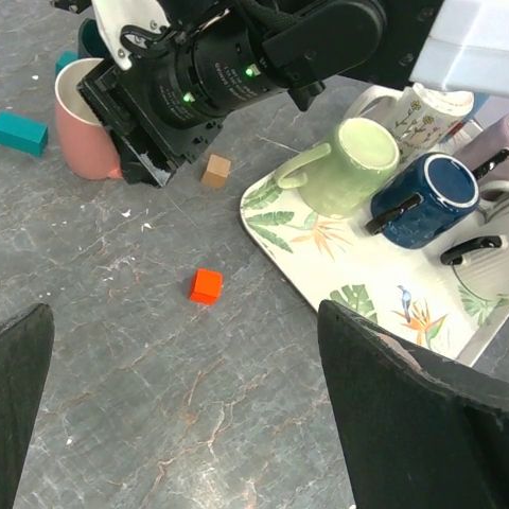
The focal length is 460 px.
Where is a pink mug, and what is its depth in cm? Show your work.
Location: (87, 147)
Endpoints: (73, 62), (94, 178)
Size in pixels = sqrt((94 - 73)^2 + (178 - 62)^2) = 118 px
True size ≈ 11.1 cm
Distance from the camera = focal length * true size / size in pixels = 460 * 11.1 / 118 = 43.3 cm
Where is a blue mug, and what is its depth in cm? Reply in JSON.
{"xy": [427, 198], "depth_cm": 49.1}
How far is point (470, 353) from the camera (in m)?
0.513
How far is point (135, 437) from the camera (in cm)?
39.6
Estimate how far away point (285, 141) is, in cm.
59.1
